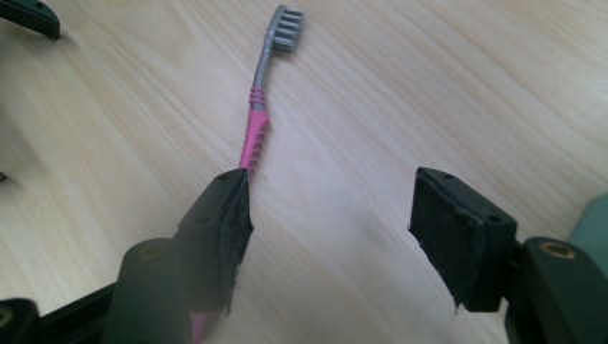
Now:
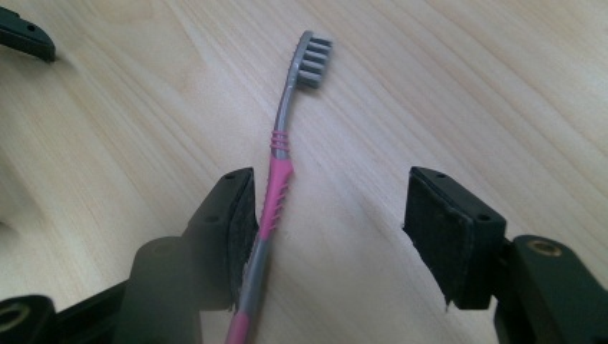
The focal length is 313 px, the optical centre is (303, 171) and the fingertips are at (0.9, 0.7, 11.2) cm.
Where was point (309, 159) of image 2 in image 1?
[284, 113]
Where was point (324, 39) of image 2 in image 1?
[297, 11]
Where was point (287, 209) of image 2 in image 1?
[264, 155]
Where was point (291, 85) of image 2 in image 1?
[267, 49]
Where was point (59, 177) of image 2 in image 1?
[61, 136]
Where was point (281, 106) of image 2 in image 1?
[259, 67]
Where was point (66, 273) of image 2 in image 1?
[67, 218]
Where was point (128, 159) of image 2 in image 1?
[123, 119]
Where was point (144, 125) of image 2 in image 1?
[138, 90]
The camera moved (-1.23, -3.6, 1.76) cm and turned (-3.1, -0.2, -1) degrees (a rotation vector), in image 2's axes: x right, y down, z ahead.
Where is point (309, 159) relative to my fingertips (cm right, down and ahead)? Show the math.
Match in image 1: (284, 113)
Lens distortion: small
Corrected for the turn = (284, 113) rotated by (3.1, 0.2, 1) degrees = (286, 95)
Parallax in y = 95 - 159 = -64 px
Pixels from centre = 95 - 171 = -76 px
Depth = (focal length * move down - pixels from centre * move ahead) / parallax = (313 * (-3.6) - (-76) * 1.76) / (-64) = (-1126.8 - (-133.76)) / (-64) = -993.04 / (-64) = 15.5 cm
Right of the camera = (x - centre x) * depth / focal length = (309 - 303) * 15.5 / 313 = 0.3 cm
Down from the camera = (y - centre y) * depth / focal length = (159 - 171) * 15.5 / 313 = -0.6 cm
From the fingertips = (right, down, depth) - fingertips = (0.3, -0.6, 15.5) - (0.9, 0.7, 11.2) = (-0.6, -1.3, 4.3) cm
Between the fingers? no
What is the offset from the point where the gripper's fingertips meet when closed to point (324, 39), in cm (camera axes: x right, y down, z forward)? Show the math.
Match in image 1: (297, 11)
Lens distortion: small
Corrected for the turn = (297, 11) rotated by (3.1, 0.2, 1) degrees = (301, -11)
Parallax in y = -11 - 39 = -50 px
Pixels from centre = -11 - 171 = -182 px
Depth = (focal length * move down - pixels from centre * move ahead) / parallax = (313 * (-3.6) - (-182) * 1.76) / (-50) = (-1126.8 - (-320.32)) / (-50) = -806.48 / (-50) = 16.1 cm
Right of the camera = (x - centre x) * depth / focal length = (324 - 303) * 16.1 / 313 = 1.1 cm
Down from the camera = (y - centre y) * depth / focal length = (39 - 171) * 16.1 / 313 = -6.8 cm
From the fingertips = (right, down, depth) - fingertips = (1.1, -6.8, 16.1) - (0.9, 0.7, 11.2) = (0.2, -7.5, 4.9) cm
Between the fingers? no
